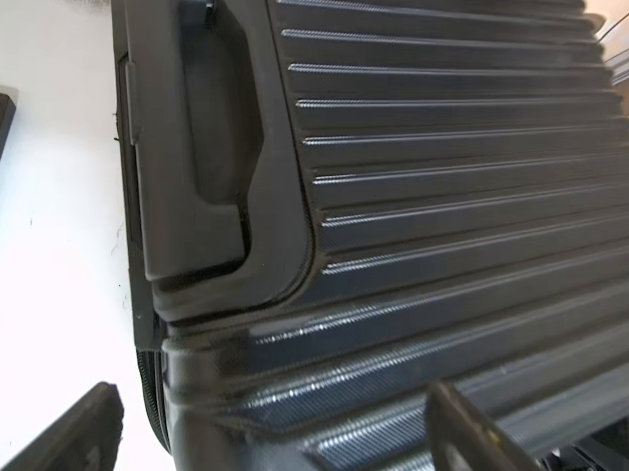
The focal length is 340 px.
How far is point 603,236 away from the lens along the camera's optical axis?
0.233 metres

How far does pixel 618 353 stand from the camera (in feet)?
0.705

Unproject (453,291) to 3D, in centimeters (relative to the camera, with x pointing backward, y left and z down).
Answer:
(-17.3, -6.5, 2.4)

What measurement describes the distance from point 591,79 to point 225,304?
31.0 cm

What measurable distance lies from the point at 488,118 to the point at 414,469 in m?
0.180

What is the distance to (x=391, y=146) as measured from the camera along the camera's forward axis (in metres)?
0.178

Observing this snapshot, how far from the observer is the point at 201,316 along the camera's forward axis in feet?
0.442

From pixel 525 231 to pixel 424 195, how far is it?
6.8cm

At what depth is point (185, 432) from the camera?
0.129m

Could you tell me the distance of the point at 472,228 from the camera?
188mm

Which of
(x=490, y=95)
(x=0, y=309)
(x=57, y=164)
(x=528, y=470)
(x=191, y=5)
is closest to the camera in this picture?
(x=528, y=470)

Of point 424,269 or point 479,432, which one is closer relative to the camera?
point 479,432

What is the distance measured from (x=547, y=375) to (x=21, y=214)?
0.385m

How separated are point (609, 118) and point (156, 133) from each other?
1.033 feet

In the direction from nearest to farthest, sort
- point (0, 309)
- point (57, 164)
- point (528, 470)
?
point (528, 470), point (0, 309), point (57, 164)

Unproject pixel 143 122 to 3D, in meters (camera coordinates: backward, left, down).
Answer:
(-0.141, 0.078, -0.048)

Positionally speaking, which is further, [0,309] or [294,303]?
[0,309]

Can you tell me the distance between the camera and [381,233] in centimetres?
16.4

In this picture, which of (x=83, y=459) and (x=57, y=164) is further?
(x=57, y=164)

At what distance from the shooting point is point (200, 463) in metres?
0.127

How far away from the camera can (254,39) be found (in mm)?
162

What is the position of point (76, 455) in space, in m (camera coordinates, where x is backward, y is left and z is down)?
(-0.072, 0.053, 0.046)

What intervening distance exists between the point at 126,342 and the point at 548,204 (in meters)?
0.329
